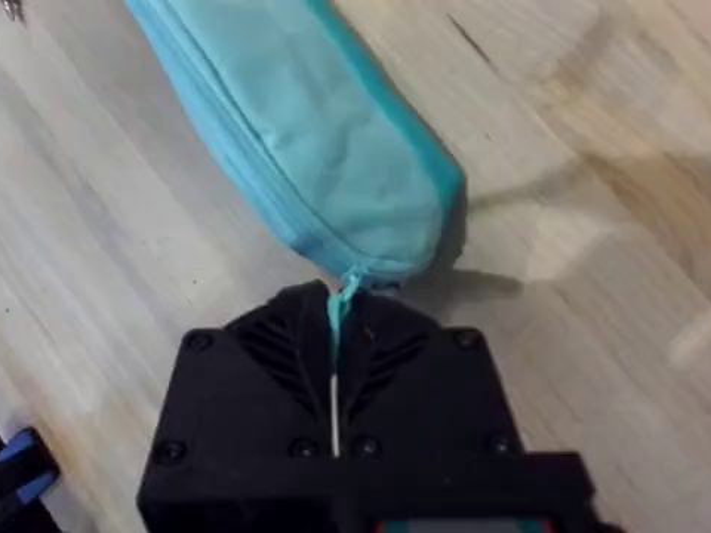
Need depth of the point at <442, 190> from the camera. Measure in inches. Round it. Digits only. 10
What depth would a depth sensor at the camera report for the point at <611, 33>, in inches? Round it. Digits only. 9
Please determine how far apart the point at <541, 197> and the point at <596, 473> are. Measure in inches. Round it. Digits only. 5
